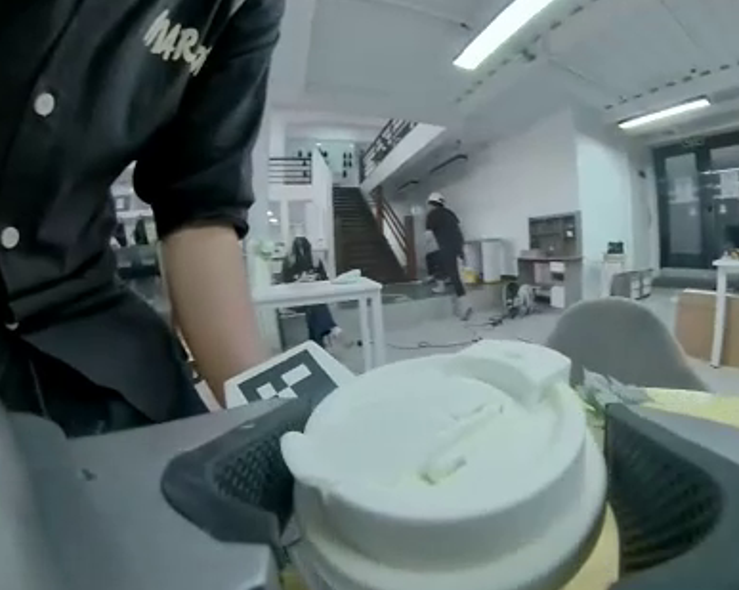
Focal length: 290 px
Question: Tell me how far into the scene pixel 451,159 sits, measured from the camera.
Answer: 5.4 m

Question: Depth of pixel 317,83 from the viewer?
Answer: 2.9 m

Question: Which sits closer to the camera, pixel 321,98 or pixel 316,69, in this frame?
Answer: pixel 316,69

Question: dist pixel 321,98 to pixel 394,20?
Answer: 1.6 m

Question: Say the depth of pixel 652,178.
Answer: 3.1 m

